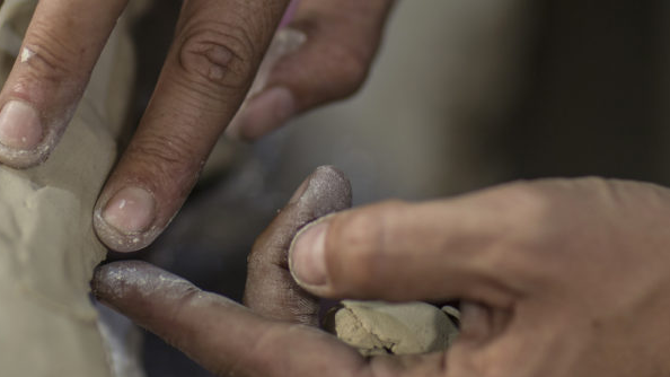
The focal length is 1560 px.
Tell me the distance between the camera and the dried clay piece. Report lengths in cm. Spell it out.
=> Thirty-nine centimetres
